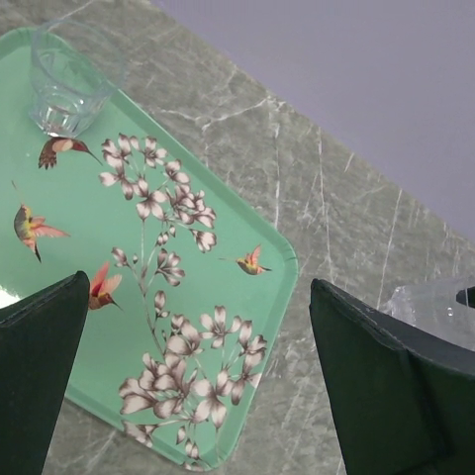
Measured against the claw, the tray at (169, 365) lies left.
The forward distance from the fingertips along the tool axis to the tray is 7.6 cm.
